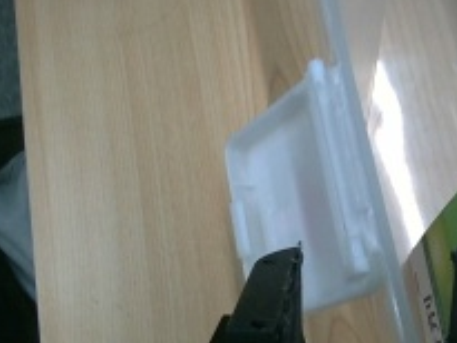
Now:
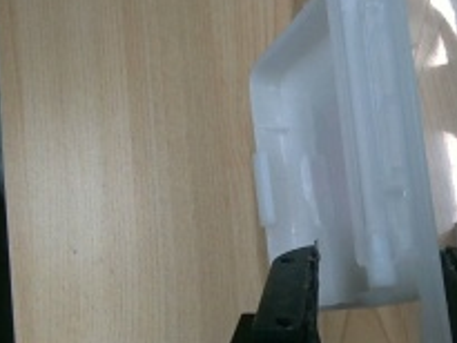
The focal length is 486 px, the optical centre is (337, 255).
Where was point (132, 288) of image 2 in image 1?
[147, 328]
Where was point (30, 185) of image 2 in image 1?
[55, 249]
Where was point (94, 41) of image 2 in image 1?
[108, 131]
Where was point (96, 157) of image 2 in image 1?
[113, 222]
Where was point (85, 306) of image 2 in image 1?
out of view
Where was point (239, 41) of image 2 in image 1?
[227, 126]
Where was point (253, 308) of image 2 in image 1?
hidden
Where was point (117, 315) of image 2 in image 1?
out of view
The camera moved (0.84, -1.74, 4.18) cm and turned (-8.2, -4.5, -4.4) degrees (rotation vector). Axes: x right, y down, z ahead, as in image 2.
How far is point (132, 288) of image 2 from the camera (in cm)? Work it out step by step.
Match in image 1: (147, 328)
Lens distortion: small
Corrected for the turn = (147, 328) rotated by (8.2, 4.5, 4.4) degrees = (189, 244)
Shift in x = 189 - 132 = 57 px
Pixels from centre = 189 - 337 = -148 px
Depth = (focal length * move right - pixels from centre * move ahead) / shift = (486 * 0.84 - (-148) * 4.18) / 57 = (408.24 - (-618.64)) / 57 = 1026.88 / 57 = 18.0 cm
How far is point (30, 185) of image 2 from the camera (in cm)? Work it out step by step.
Match in image 1: (55, 249)
Lens distortion: small
Corrected for the turn = (55, 249) rotated by (8.2, 4.5, 4.4) degrees = (104, 161)
Shift in x = 104 - 30 = 74 px
Pixels from centre = 104 - 337 = -233 px
Depth = (focal length * move right - pixels from centre * move ahead) / shift = (486 * 0.84 - (-233) * 4.18) / 74 = (408.24 - (-973.94)) / 74 = 1382.18 / 74 = 18.7 cm
